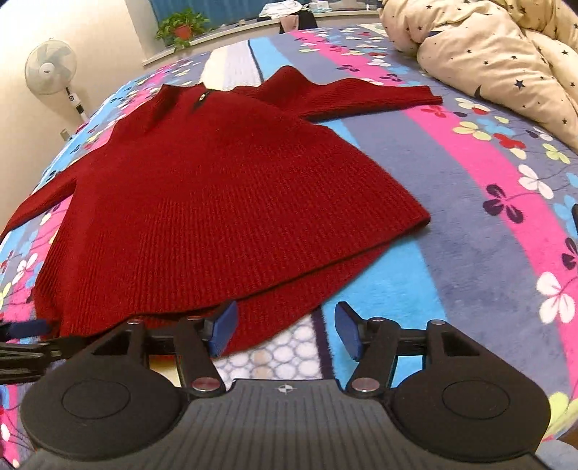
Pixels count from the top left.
the potted plant camera distance:
1.446 m
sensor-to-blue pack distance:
No blue pack visible
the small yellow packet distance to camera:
No small yellow packet visible
the plush bed blanket seen at column 469, row 173 distance to camera:
0.285 m
distance camera to the dark red rib-knit sweater seen at column 202, row 188:
0.320 m
